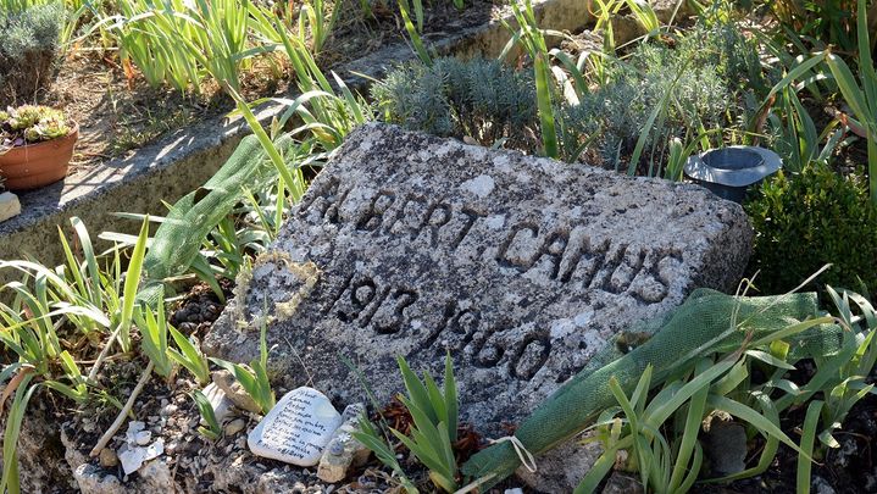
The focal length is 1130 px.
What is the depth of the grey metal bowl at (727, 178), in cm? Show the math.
Edge pixels: (684, 168), (781, 168)
True span ≈ 27.0 cm
Span in the image = 781 − 684 = 97 px
Distance = focal length × true span ÷ span in the image = 1130 × 27.0 ÷ 97 = 314.5 cm
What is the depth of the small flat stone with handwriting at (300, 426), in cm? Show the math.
Edge pixels: (317, 390), (276, 460)
True span ≈ 19.5 cm
Span in the image = √((317 − 276)² + (460 − 390)²) = 81 px
Distance = focal length × true span ÷ span in the image = 1130 × 19.5 ÷ 81 = 272.0 cm
